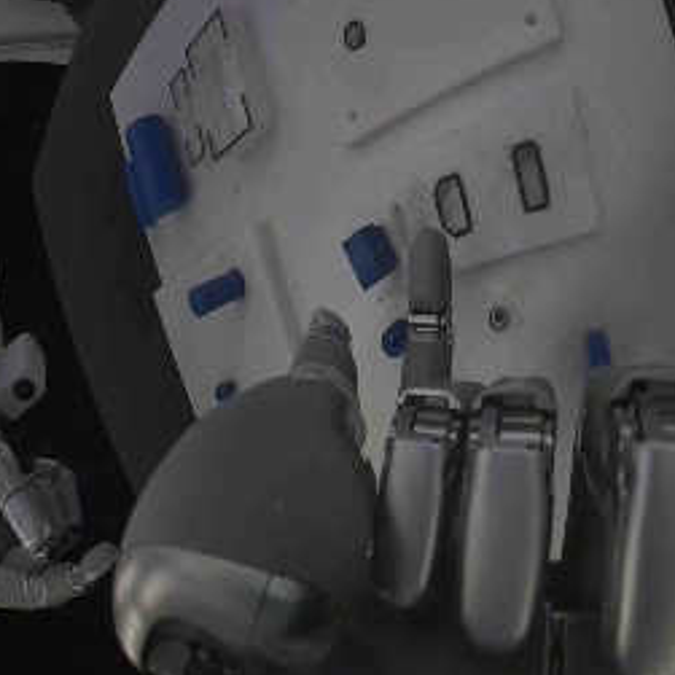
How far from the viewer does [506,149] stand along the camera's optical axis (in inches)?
5.39

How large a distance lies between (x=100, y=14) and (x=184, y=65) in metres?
0.18

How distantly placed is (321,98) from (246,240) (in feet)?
0.28

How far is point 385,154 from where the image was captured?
175 mm

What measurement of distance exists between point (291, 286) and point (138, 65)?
0.22 metres

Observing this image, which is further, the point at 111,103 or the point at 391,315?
the point at 111,103

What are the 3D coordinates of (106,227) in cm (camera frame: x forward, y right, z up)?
(36.5, -26.3, 10.0)

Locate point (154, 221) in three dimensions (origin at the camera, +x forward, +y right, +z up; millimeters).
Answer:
(274, -149, 75)

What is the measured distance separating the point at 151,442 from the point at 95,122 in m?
0.32

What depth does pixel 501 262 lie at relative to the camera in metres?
0.16

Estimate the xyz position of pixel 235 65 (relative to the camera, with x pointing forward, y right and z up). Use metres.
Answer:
(0.187, -0.060, 0.126)

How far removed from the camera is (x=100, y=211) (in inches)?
14.33

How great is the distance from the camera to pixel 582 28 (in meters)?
0.11

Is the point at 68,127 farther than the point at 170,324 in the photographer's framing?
Yes

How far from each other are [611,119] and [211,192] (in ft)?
0.80

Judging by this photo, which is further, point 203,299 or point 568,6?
point 203,299

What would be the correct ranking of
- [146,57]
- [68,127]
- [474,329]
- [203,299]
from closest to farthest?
[474,329]
[203,299]
[146,57]
[68,127]

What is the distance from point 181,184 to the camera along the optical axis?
255mm

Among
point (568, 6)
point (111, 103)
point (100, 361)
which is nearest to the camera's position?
point (568, 6)

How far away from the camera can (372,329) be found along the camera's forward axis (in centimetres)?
20.8

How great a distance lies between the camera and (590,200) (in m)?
0.12

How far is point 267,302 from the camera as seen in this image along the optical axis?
23.1 cm

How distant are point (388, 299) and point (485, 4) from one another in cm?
12.7
